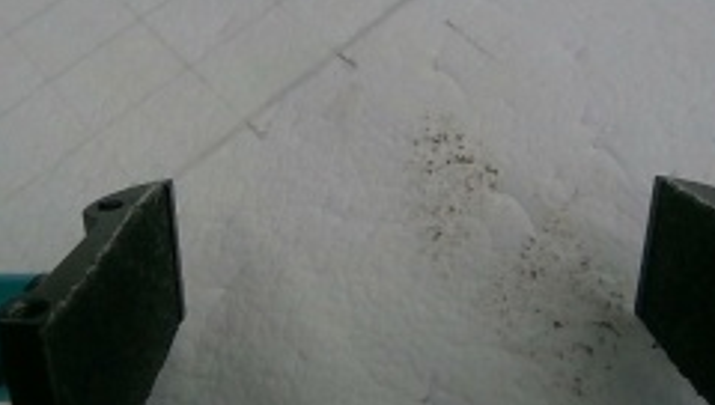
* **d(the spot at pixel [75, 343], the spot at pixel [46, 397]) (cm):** 0.6
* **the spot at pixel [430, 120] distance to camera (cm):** 12.3
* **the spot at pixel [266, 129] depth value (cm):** 12.5
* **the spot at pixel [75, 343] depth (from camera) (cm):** 6.5
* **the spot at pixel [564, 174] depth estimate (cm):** 11.6
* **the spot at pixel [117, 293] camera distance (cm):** 7.5
